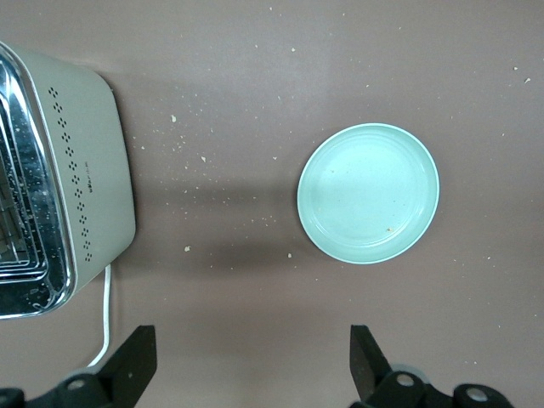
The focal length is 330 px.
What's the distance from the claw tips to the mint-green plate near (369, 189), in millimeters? 351 millimeters.
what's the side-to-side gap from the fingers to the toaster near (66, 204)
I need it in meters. 0.177 meters to the left.
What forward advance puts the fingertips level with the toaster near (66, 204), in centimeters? 13.4 centimeters.
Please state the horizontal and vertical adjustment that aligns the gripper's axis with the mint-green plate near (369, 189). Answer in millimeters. 145 millimeters to the right, 62 millimeters up.
